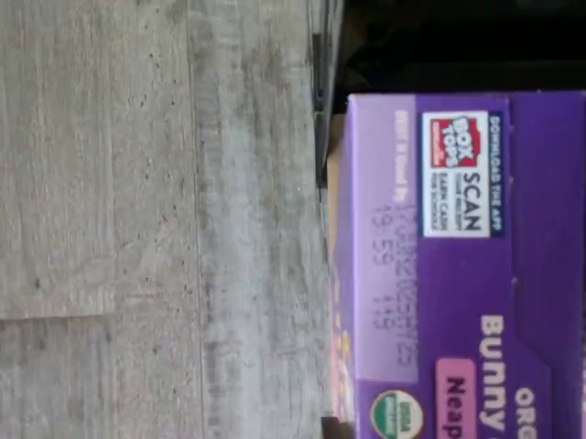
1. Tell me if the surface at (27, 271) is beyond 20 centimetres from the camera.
yep
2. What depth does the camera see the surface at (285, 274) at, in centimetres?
That's 38.2 centimetres.
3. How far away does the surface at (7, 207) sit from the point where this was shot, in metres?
Its depth is about 0.386 metres.
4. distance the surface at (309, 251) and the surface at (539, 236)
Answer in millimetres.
My estimate is 280 millimetres.
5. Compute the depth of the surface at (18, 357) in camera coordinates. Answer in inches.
I'd say 14.9 inches.
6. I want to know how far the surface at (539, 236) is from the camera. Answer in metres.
Roughly 0.107 metres.
